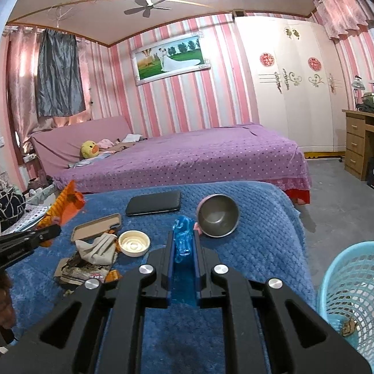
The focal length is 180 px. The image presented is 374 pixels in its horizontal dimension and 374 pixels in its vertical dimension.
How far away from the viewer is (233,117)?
264.9 cm

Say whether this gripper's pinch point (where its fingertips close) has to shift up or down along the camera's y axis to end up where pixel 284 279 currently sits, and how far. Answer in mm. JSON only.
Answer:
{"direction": "down", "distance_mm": 90}

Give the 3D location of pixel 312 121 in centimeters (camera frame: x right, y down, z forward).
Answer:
(171.4, -89.2, 184.8)

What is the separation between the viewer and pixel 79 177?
130.4 centimetres

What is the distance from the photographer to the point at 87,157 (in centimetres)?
183.0

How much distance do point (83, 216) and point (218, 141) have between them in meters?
1.098

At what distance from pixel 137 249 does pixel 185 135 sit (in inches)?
81.39

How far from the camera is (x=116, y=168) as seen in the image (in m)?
1.215

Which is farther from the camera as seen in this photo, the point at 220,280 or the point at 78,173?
the point at 78,173

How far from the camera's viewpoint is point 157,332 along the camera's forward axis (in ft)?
0.531

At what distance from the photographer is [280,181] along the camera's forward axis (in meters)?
0.953

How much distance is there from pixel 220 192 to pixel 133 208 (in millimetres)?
236

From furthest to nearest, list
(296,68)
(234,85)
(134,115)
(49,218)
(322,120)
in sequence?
(134,115) → (234,85) → (322,120) → (296,68) → (49,218)

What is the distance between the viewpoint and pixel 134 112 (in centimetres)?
292.4

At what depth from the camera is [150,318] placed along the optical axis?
0.183 metres

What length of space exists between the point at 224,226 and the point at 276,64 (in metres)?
2.414

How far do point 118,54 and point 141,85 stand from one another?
2.959 ft

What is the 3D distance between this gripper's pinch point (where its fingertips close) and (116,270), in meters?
0.192

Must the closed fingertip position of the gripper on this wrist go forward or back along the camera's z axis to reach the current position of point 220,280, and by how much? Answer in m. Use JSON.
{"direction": "back", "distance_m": 0.060}

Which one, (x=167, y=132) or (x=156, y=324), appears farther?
(x=167, y=132)

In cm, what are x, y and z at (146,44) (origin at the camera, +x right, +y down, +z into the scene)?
(-68.9, -254.4, 233.2)

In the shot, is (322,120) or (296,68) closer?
(296,68)

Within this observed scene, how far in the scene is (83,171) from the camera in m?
1.382

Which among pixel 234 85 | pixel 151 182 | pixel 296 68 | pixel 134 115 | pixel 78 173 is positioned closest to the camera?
pixel 151 182

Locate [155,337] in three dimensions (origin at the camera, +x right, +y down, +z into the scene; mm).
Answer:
(-36, 183, 155)

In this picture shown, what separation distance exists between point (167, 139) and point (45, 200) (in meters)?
1.606

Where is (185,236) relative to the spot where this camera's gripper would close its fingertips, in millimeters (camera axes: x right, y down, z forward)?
(2, -7, -23)
